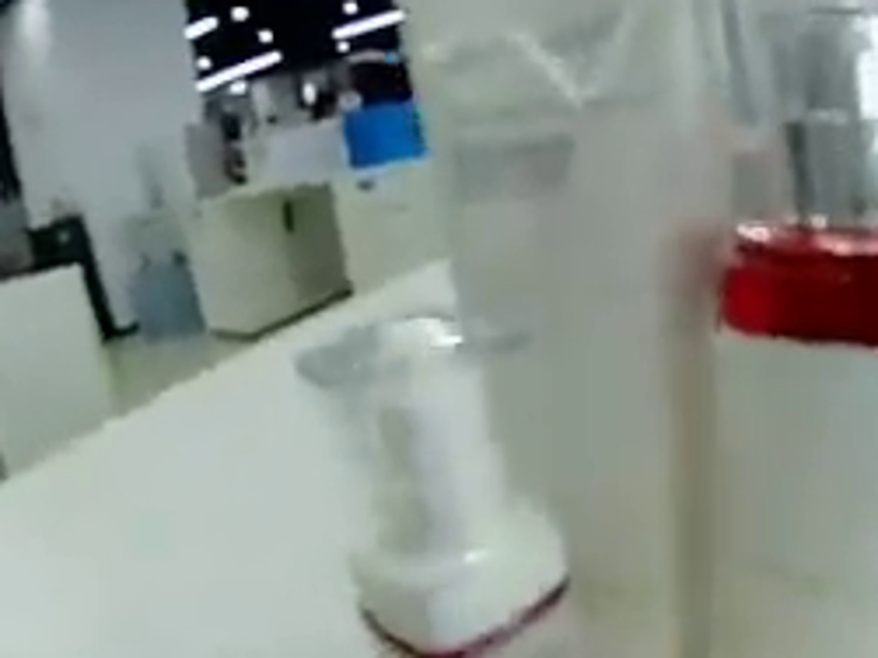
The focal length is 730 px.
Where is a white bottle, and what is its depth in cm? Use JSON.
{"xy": [463, 568], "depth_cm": 8.9}
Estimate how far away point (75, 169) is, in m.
3.550
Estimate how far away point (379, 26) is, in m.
4.755
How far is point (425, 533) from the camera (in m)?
0.089
